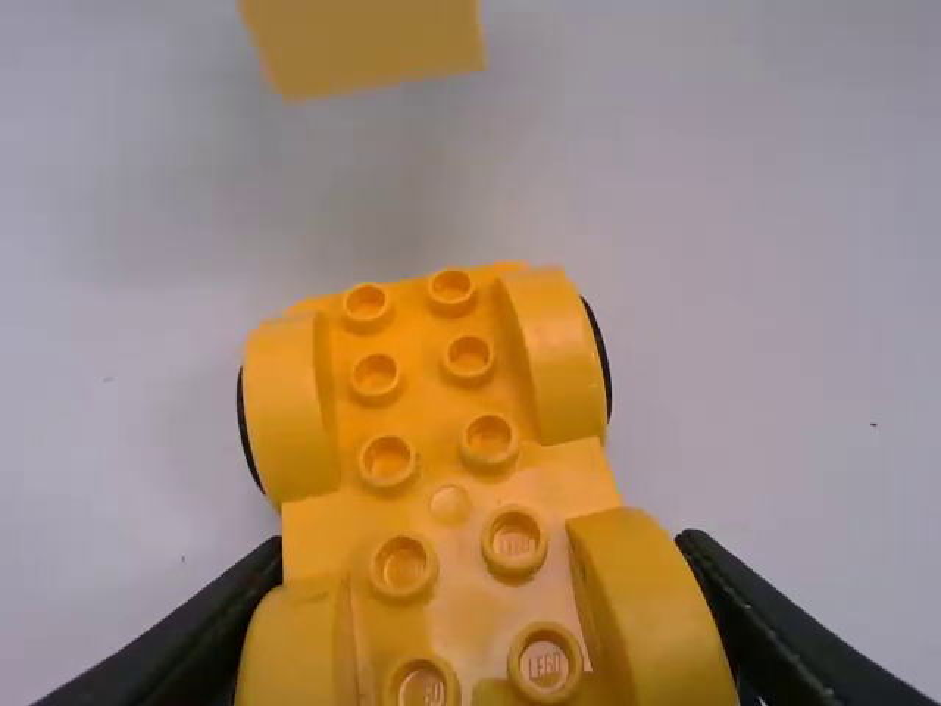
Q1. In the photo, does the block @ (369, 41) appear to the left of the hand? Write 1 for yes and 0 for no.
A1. 1

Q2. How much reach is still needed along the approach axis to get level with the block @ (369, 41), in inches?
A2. The block @ (369, 41) lies ahead of the gripper tips, along the gripper axis, by 1.0 in.

